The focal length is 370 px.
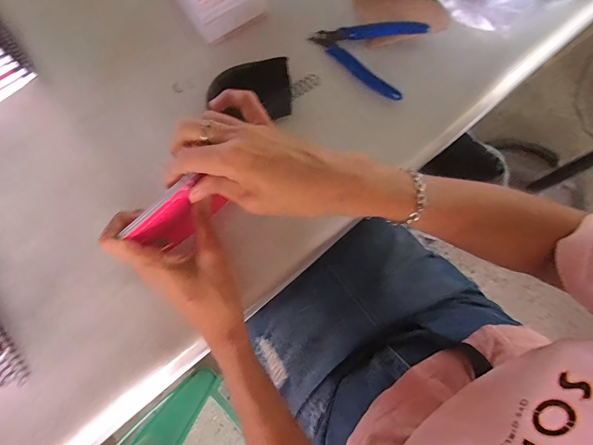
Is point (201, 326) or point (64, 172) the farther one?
point (64, 172)

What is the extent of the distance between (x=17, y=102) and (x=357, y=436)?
520 mm

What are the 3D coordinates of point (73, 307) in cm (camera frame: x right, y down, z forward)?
(-21.5, 8.2, 33.6)

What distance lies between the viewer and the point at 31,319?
33.1 cm

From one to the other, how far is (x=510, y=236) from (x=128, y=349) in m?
0.350

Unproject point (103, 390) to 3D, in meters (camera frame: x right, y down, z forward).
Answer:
(-0.176, 0.153, 0.321)

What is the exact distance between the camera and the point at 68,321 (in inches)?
13.07

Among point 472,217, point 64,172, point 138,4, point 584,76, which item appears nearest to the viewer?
point 472,217

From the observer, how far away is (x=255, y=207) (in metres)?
0.281

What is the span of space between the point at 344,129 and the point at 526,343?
11.81 inches

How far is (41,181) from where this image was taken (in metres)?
0.374

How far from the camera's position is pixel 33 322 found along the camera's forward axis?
33.0 centimetres

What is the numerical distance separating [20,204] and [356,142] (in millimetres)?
387

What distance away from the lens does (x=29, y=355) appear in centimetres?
32.2

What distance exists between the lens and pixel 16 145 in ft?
1.267

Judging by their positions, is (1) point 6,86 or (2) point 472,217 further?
(1) point 6,86

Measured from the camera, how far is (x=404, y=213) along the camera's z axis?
0.950ft

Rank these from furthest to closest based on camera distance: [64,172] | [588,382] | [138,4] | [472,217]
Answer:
1. [138,4]
2. [64,172]
3. [472,217]
4. [588,382]

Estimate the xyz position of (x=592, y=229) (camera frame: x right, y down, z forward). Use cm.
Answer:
(23.6, 0.5, 32.0)

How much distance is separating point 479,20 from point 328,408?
0.465 m

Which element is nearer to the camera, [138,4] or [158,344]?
[158,344]

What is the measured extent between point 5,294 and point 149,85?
0.263 metres

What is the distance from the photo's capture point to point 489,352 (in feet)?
1.259
